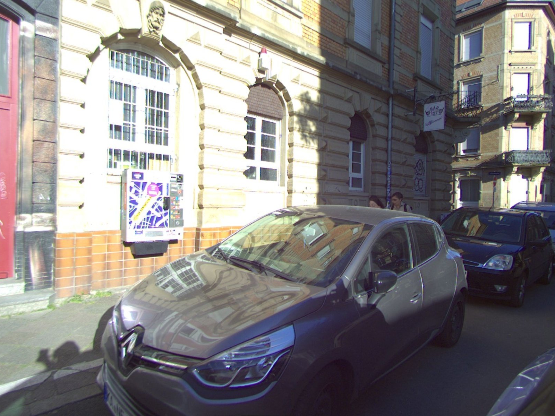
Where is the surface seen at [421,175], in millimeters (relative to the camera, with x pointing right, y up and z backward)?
(5048, 1117, -12535)

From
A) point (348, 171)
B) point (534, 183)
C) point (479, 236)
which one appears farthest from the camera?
point (534, 183)

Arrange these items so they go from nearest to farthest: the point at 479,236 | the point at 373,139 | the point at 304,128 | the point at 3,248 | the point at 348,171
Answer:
the point at 3,248 < the point at 479,236 < the point at 304,128 < the point at 348,171 < the point at 373,139

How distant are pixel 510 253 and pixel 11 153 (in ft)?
23.9

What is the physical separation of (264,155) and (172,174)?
278 centimetres

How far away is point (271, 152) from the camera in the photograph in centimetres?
808

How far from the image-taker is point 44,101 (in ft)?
14.2

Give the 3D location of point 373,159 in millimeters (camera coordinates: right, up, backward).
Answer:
(2749, 1341, -10191)

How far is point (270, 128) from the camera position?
7977 mm

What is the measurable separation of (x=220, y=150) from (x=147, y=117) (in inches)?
55.8

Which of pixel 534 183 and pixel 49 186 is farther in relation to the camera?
pixel 534 183

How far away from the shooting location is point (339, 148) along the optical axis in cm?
879

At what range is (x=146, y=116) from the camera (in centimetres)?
552

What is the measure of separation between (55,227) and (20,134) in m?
1.26

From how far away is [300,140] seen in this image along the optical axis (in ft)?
25.6

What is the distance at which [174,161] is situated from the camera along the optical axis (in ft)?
19.4

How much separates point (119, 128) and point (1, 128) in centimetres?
152

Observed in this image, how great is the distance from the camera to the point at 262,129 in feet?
24.9

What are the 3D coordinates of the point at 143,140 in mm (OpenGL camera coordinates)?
(-2240, 1081, -5574)

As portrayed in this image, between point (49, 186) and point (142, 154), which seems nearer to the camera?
point (49, 186)

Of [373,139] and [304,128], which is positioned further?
[373,139]

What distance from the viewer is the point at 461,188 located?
2639 cm

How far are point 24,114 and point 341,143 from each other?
6713 millimetres
